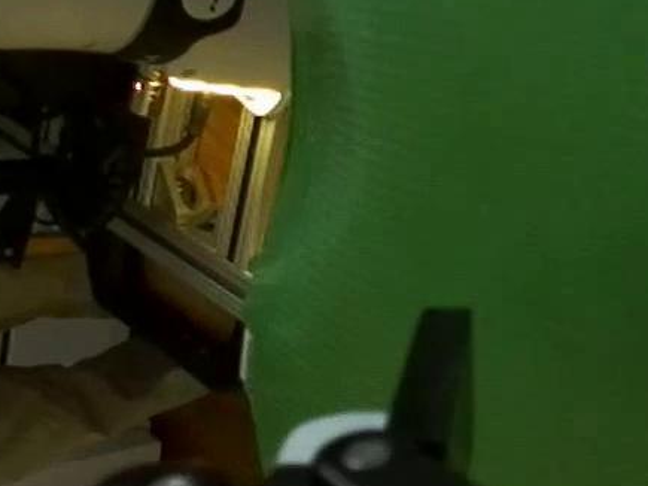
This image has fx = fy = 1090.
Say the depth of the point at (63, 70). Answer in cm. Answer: 89.2
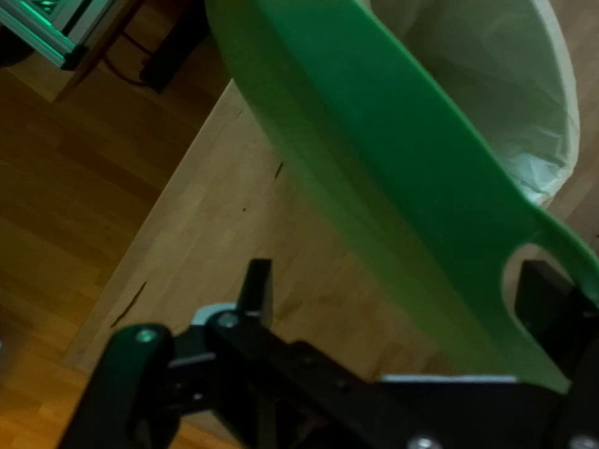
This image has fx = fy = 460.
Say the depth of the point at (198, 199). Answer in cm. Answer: 57.2
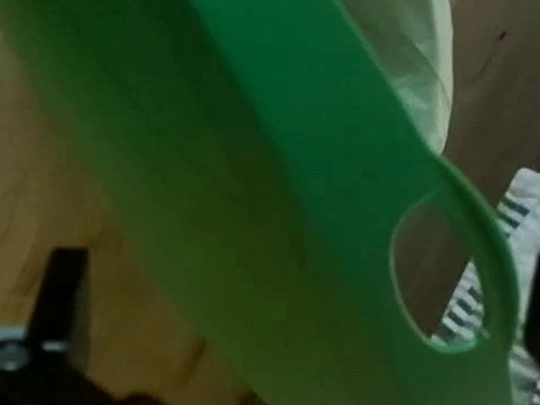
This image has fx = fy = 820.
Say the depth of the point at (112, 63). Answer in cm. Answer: 21.0
